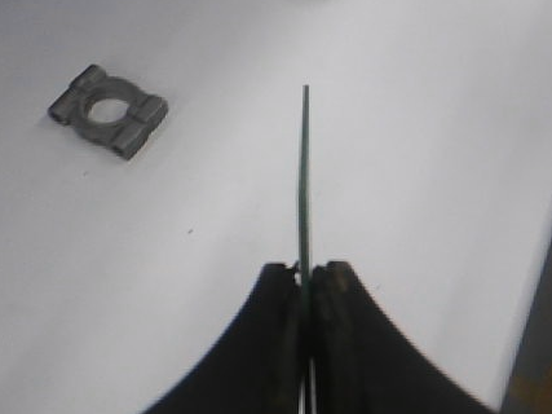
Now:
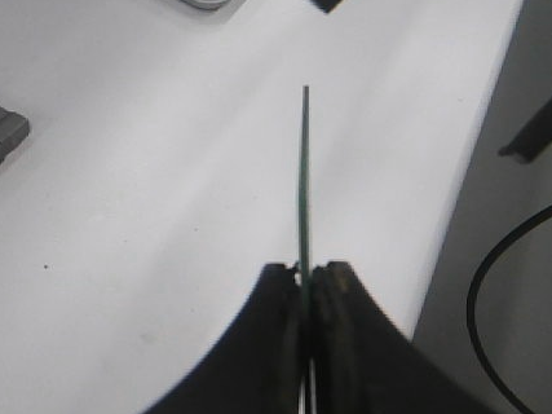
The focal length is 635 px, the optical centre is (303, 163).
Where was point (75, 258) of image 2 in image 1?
[215, 222]
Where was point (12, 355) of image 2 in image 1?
[170, 307]
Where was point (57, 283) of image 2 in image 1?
[202, 245]
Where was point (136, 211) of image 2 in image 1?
[264, 178]
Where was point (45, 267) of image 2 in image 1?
[189, 231]
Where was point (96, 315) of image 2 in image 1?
[237, 272]
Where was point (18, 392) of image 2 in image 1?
[178, 339]
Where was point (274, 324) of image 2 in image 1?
on the gripper
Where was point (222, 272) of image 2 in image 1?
[347, 231]
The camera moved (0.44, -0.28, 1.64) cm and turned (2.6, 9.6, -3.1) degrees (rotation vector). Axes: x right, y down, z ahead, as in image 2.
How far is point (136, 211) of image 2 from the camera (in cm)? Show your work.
Match in image 1: (264, 178)
Lens distortion: small
Without the rotation = (264, 178) rotated by (-2.6, -9.6, 3.1) degrees = (153, 203)
Shift in x = 153 − 136 = 17 px
Pixels from centre = 153 − 303 = -150 px
Depth = (focal length × move right − pixels from centre × move ahead) / shift = (635 × 0.44 − (-150) × 1.64) / 17 = (279.4 − (-246)) / 17 = 525.4 / 17 = 30.9 cm
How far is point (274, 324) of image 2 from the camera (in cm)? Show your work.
Match in image 1: it moves with the camera, so can't triangulate
Estimated depth ≈ 8.9 cm
